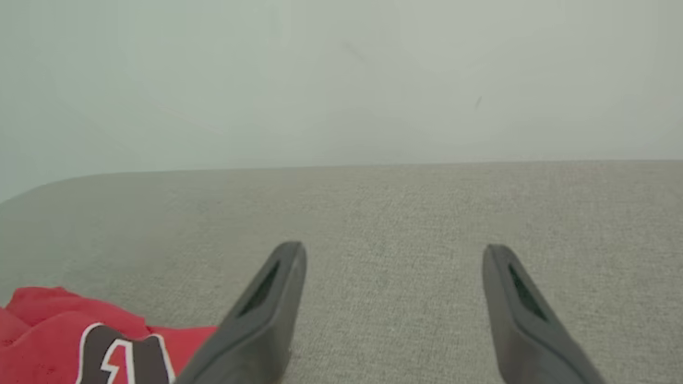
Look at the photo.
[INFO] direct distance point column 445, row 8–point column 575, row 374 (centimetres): 55
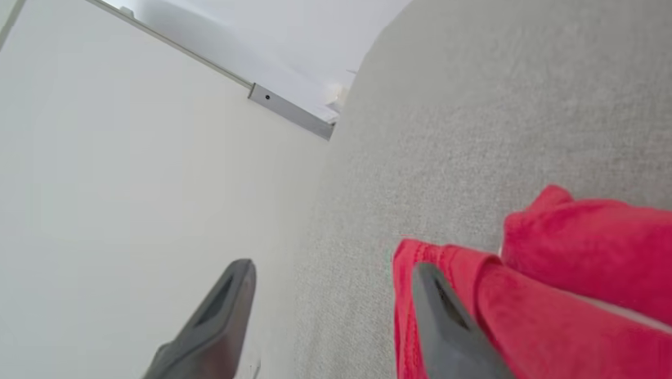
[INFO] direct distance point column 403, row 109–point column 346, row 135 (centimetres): 11
